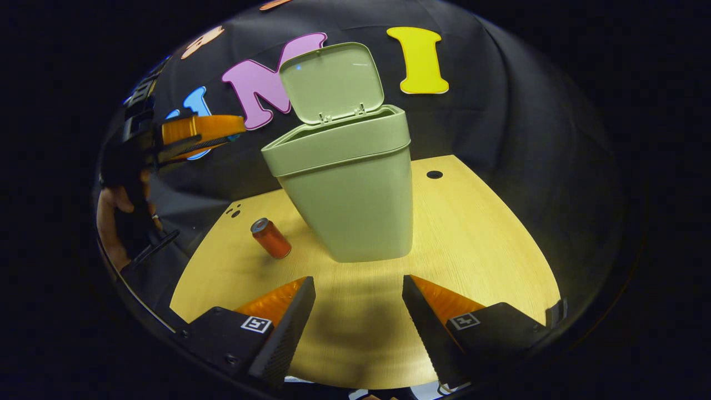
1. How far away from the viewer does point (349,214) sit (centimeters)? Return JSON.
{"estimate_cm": 25.1}
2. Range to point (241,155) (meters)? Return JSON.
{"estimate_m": 0.553}
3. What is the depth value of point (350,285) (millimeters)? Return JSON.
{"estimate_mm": 304}
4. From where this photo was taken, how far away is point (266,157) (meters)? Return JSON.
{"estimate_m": 0.199}
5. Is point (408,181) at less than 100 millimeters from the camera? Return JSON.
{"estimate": false}
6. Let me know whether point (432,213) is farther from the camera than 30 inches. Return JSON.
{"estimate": false}
